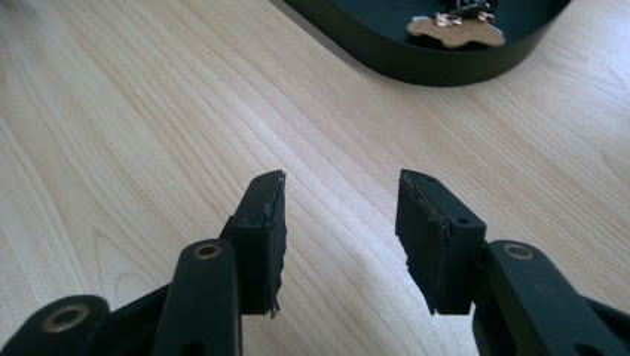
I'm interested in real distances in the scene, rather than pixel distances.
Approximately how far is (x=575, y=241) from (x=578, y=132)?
6.4 cm

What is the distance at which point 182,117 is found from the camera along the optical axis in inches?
7.85

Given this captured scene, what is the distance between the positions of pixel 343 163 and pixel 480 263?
11.5 centimetres

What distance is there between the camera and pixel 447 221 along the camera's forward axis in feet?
0.240

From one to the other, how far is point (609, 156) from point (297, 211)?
0.562 ft

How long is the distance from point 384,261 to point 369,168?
0.051 metres

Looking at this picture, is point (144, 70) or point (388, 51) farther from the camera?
point (144, 70)

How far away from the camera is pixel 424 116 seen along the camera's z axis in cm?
19.0

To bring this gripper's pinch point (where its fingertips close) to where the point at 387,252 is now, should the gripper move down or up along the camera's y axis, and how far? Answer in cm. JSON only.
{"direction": "down", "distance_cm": 3.1}

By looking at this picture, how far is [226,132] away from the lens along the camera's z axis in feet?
0.634

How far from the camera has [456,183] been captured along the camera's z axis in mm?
173

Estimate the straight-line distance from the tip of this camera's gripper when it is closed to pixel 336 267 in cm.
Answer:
6.1

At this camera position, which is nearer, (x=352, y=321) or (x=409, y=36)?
(x=352, y=321)

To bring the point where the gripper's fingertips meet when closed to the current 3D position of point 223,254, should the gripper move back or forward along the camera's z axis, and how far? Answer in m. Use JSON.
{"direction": "back", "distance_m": 0.046}

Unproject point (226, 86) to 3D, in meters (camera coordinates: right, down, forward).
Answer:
(-0.056, -0.058, 0.206)

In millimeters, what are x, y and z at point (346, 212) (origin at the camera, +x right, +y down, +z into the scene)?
(17, 19, 170)

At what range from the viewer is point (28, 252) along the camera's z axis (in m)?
0.172

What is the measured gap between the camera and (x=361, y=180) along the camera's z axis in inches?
6.95

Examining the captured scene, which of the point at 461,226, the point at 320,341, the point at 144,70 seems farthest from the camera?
the point at 144,70

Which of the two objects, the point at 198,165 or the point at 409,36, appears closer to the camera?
the point at 198,165

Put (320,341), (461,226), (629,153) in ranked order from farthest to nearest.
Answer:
(629,153) > (320,341) > (461,226)

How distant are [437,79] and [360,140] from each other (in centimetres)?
5.9

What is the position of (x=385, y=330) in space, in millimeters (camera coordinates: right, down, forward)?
(33, 70, 148)

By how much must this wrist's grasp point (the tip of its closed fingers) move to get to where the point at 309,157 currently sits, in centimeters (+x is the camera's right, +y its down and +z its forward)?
(-1.1, -1.8, 7.1)

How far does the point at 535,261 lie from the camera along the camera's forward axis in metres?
0.063

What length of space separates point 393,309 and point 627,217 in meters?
0.128

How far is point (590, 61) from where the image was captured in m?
0.197
